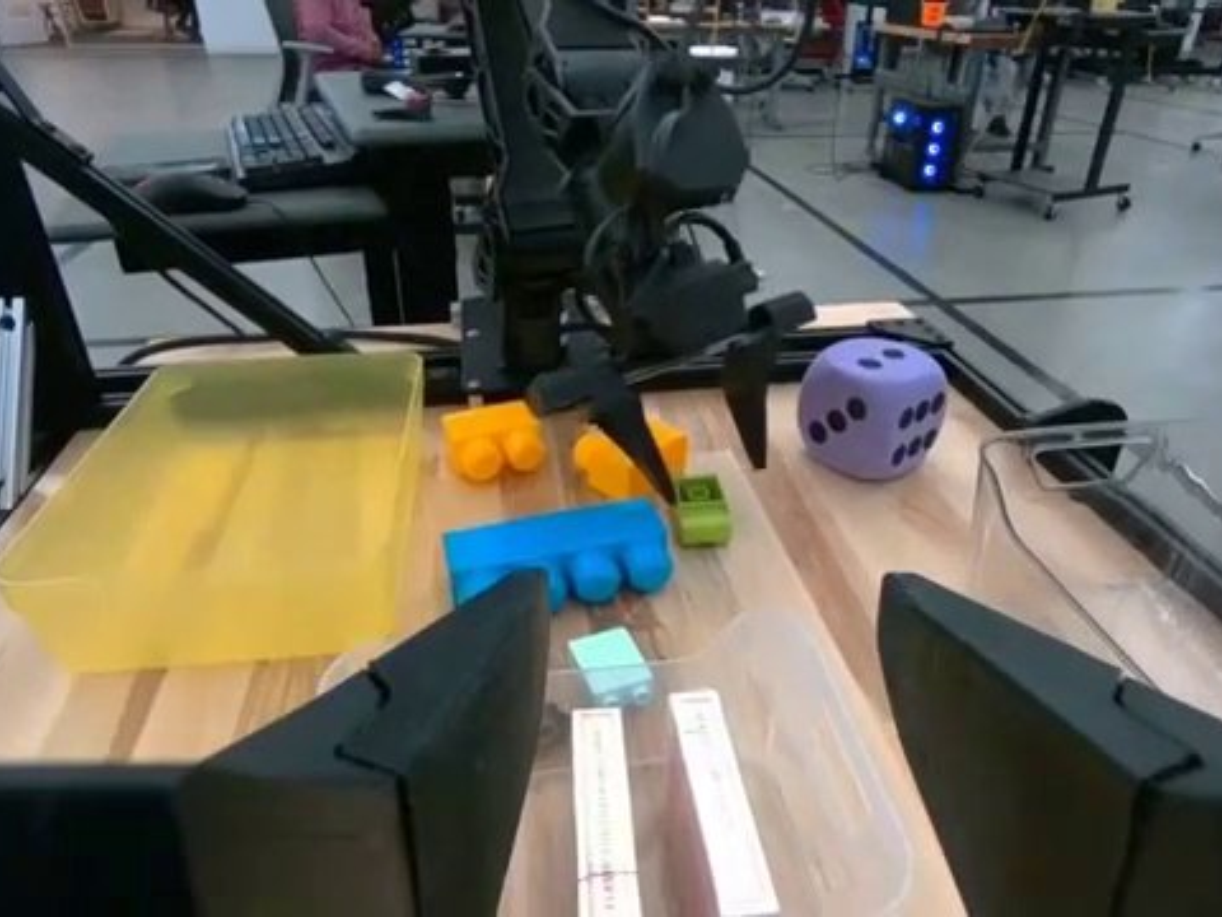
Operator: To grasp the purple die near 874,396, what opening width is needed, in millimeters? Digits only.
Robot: 100
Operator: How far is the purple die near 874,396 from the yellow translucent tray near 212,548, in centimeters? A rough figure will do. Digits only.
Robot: 44
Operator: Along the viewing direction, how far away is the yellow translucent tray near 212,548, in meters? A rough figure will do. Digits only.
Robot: 0.51
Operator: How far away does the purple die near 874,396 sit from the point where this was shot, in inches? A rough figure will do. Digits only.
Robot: 22
